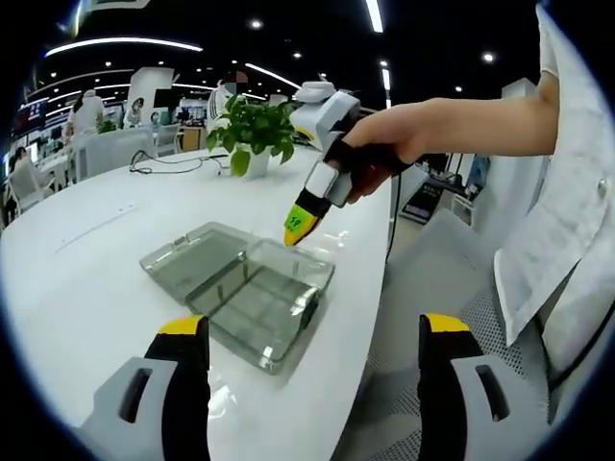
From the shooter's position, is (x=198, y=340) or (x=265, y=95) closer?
(x=198, y=340)

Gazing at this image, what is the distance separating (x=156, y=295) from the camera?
0.669 ft

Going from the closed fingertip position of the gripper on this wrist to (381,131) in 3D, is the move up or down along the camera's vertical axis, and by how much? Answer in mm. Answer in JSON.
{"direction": "up", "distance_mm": 157}

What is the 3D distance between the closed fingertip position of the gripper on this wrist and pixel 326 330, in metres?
0.132

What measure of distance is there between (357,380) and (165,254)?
0.994ft

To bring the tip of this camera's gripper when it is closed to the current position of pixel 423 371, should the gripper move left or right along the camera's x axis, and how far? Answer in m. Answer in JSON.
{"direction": "right", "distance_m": 0.047}

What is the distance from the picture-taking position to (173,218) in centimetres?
37.5

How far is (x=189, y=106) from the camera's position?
3.923 metres

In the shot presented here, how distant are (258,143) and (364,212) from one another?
421mm

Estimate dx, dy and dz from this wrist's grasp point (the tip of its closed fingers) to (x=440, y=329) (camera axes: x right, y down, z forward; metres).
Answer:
(0.062, -0.008, -0.037)

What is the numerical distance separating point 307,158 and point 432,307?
1277 mm

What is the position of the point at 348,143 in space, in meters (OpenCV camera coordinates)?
(0.037, -0.085, 0.186)

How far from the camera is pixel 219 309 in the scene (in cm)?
21.9

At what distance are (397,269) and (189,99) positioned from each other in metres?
6.070

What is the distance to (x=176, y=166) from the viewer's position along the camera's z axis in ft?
2.382

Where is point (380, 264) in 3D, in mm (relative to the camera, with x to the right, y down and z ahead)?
(135, 69, 378)

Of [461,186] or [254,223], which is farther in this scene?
[461,186]

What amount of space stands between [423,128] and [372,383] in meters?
0.288

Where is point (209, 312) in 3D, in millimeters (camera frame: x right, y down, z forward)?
(-123, 101, 208)

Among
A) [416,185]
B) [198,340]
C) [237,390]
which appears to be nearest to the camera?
[198,340]

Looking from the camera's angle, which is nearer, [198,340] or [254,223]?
[198,340]

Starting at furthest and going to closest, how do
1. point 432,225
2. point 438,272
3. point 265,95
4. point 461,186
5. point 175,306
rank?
point 265,95, point 461,186, point 432,225, point 438,272, point 175,306

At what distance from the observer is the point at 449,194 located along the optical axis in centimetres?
238.0

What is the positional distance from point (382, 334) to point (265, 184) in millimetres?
582

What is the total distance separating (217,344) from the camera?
178mm

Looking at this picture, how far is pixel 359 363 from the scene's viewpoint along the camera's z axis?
0.190m

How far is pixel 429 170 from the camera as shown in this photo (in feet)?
9.099
